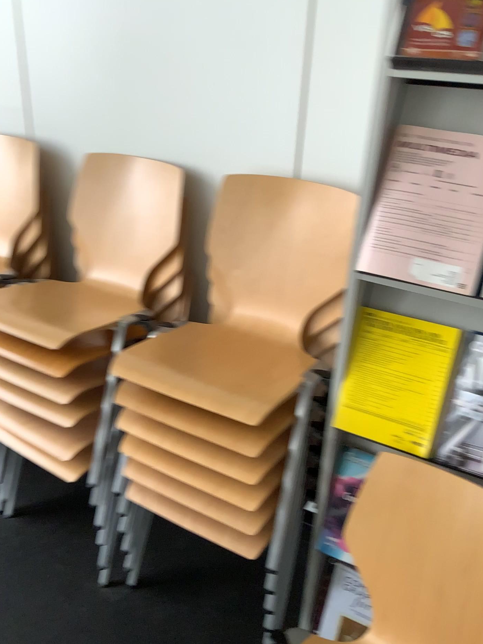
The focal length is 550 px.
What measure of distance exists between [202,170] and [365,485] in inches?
39.6

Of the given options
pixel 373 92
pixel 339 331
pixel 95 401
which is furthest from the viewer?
pixel 95 401

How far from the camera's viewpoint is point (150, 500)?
149 cm

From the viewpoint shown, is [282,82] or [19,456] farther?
[19,456]

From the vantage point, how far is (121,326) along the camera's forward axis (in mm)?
1574

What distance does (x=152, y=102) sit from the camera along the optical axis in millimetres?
1658

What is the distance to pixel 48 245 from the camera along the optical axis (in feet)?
6.60

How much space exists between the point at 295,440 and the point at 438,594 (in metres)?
0.44

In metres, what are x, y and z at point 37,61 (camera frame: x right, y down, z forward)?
(-0.66, -0.85, 1.79)

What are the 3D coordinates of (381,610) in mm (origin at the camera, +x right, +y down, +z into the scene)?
(292, 601, 1169)

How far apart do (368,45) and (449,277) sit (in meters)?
0.46

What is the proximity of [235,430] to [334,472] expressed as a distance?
288 millimetres

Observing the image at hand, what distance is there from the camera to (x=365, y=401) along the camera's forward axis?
1.20 metres

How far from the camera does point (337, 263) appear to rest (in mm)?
1423

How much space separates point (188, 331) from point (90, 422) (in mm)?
379

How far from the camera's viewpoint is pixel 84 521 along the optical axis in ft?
6.51

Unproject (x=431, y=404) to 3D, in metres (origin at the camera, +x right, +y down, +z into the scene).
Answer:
(0.39, 0.17, 1.15)

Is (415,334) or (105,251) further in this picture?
(105,251)

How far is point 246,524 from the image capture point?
1.33 metres

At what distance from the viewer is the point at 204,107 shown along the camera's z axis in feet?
5.20

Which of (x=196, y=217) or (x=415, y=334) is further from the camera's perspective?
(x=196, y=217)

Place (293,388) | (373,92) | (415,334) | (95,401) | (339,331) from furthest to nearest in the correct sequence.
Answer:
(95,401) → (339,331) → (293,388) → (415,334) → (373,92)

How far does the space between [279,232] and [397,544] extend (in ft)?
2.68
